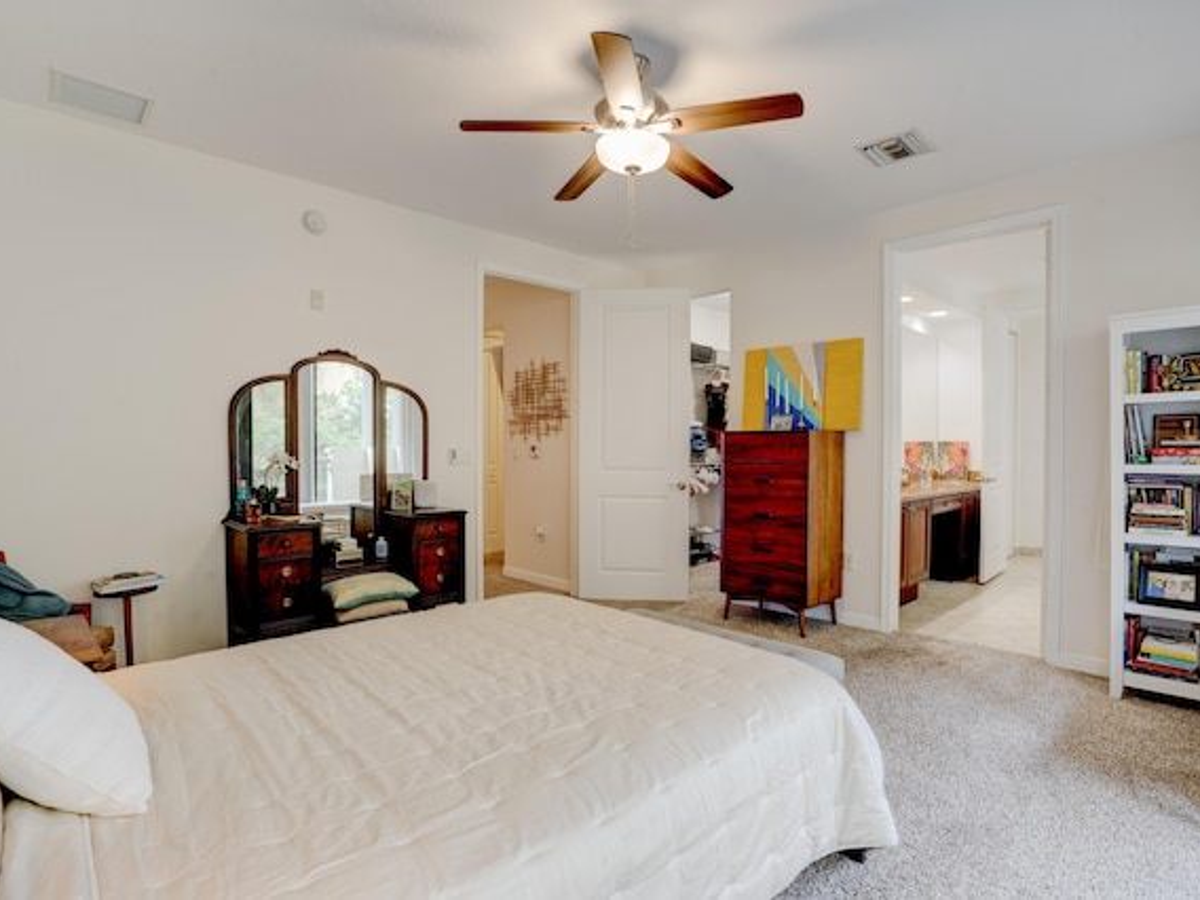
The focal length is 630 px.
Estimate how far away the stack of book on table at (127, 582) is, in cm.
289.6
